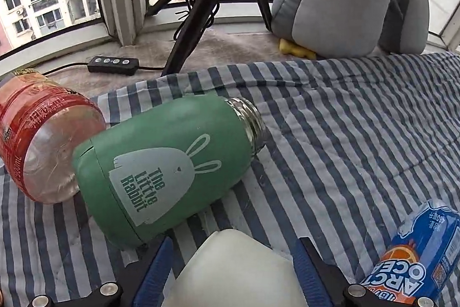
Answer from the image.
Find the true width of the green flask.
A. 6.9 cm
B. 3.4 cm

A

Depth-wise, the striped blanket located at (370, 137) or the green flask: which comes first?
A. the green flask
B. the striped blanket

A

